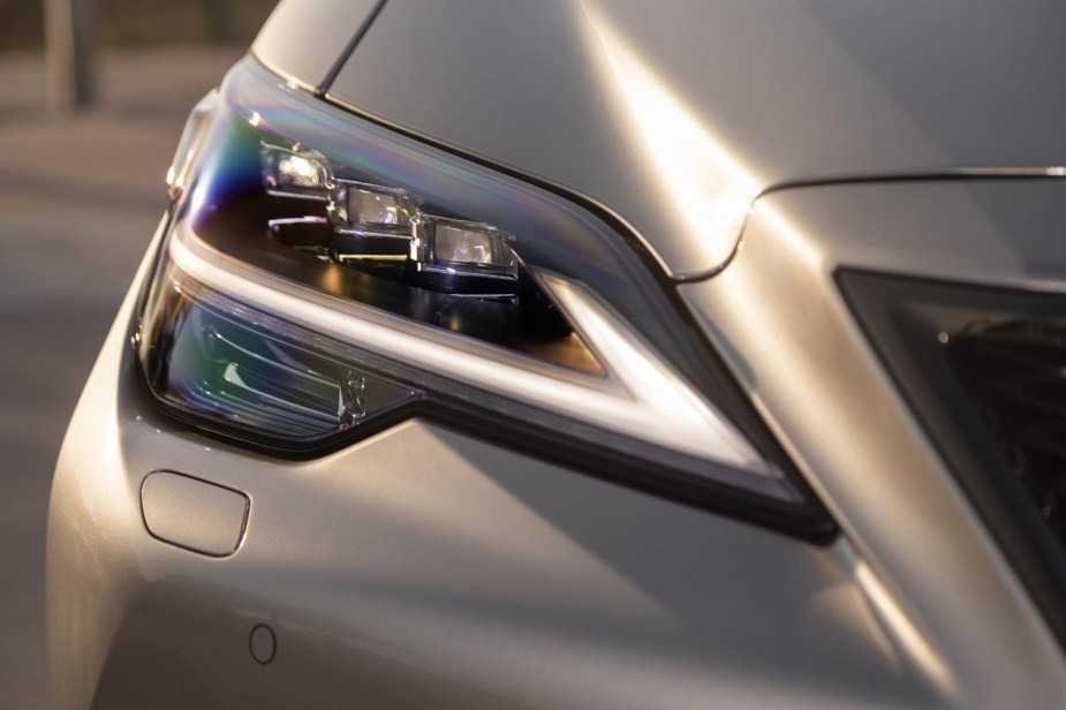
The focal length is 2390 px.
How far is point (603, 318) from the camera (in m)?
1.44
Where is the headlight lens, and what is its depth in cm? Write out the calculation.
Position in the image: (420, 304)
Edges: (175, 217), (821, 526)
Size in the image = √((821 - 175)² + (526 - 217)²) = 716 px
Actual size ≈ 45.0 cm
Distance from the camera = focal length · actual size / size in the image = 2390 · 45.0 / 716 = 150.2 cm
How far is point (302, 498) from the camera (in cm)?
146.4
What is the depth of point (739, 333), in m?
1.40
